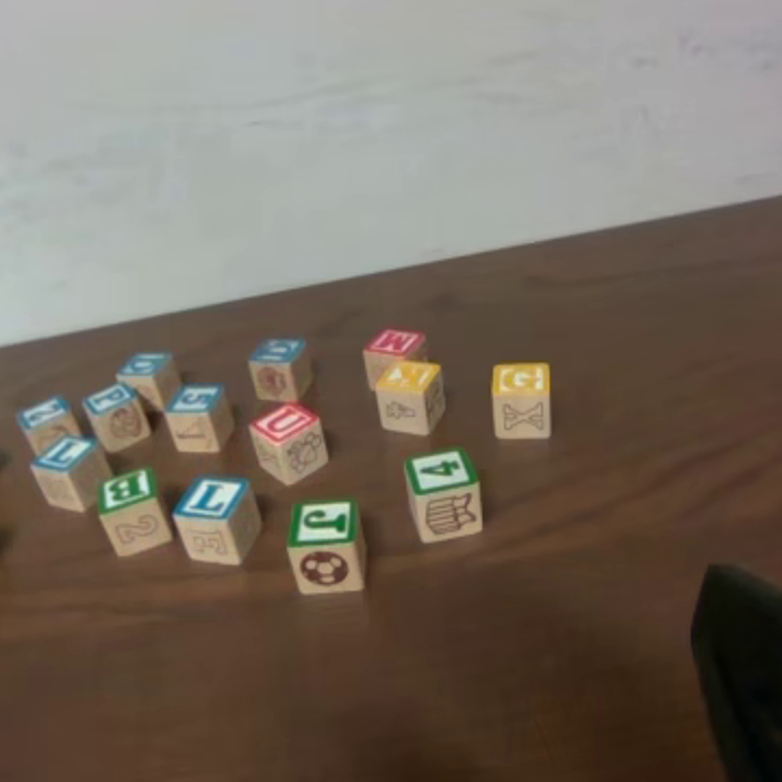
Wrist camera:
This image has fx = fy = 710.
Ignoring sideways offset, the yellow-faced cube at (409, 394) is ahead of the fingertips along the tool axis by 28.9 centimetres.
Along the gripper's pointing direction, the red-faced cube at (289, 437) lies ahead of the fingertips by 26.5 centimetres.
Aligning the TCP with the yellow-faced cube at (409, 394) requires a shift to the right.
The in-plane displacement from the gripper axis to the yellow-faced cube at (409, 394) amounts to 4.9 centimetres right and 9.7 centimetres down.
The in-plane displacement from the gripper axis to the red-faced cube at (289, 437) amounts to 1.8 centimetres left and 11.2 centimetres down.
